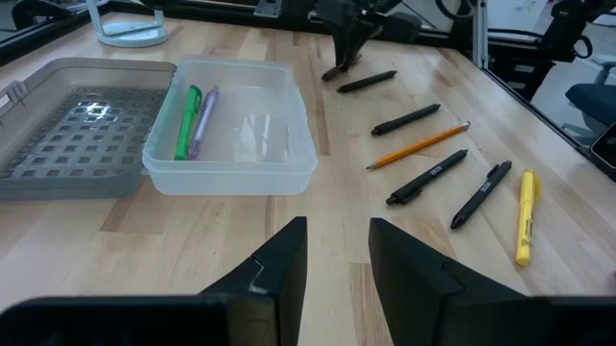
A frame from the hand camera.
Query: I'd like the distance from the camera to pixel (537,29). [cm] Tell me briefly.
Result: The z-distance from the camera to pixel (537,29) is 74.7 cm.
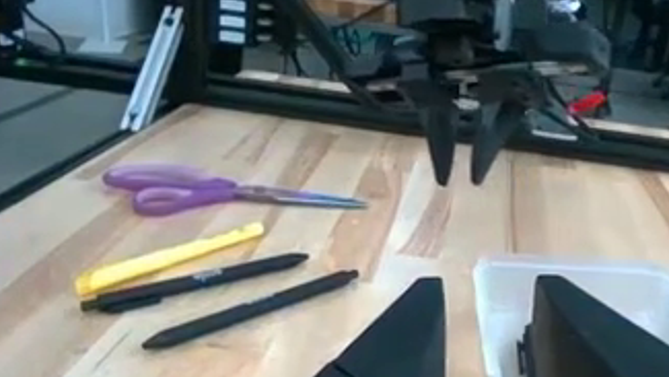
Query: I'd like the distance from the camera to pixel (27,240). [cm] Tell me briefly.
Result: The z-distance from the camera to pixel (27,240) is 48.7 cm.
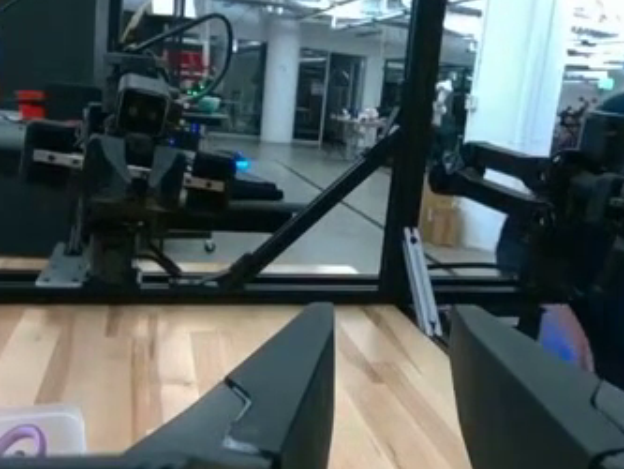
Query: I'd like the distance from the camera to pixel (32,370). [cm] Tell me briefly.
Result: The z-distance from the camera to pixel (32,370) is 56.4 cm.
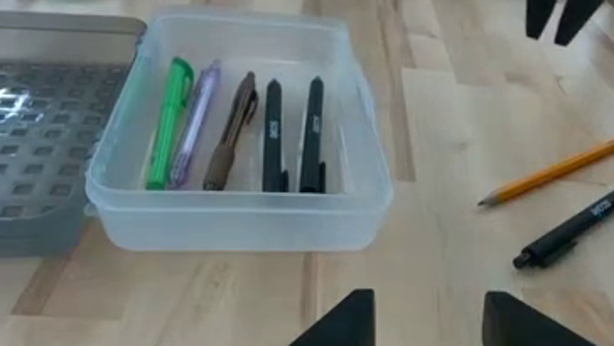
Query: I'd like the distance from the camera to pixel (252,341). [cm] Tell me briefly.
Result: The z-distance from the camera to pixel (252,341) is 23.4 cm.
